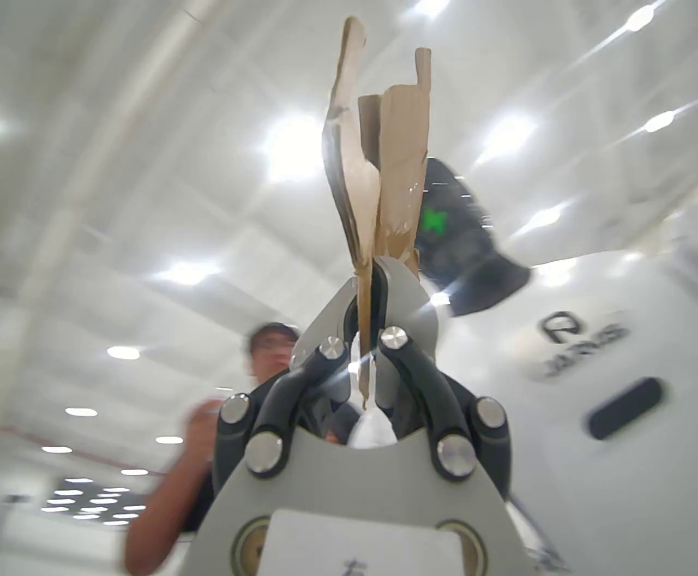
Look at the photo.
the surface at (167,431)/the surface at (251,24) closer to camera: The surface at (251,24)
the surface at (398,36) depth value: 9 ft
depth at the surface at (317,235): 13 ft
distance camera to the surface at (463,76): 10 ft
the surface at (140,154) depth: 11 ft
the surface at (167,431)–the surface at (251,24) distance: 21 ft
